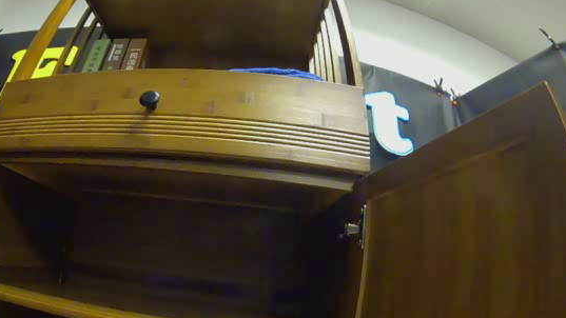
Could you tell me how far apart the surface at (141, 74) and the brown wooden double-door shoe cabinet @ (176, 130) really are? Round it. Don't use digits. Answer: Thirteen centimetres
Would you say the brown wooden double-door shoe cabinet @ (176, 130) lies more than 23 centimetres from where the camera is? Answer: Yes
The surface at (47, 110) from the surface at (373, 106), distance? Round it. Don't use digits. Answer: One hundred one centimetres
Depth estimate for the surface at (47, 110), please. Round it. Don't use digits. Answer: Forty centimetres
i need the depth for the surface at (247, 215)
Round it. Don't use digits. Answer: Sixty-nine centimetres
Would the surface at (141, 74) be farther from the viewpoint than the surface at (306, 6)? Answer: No
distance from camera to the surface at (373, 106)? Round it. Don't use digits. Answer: One hundred sixteen centimetres
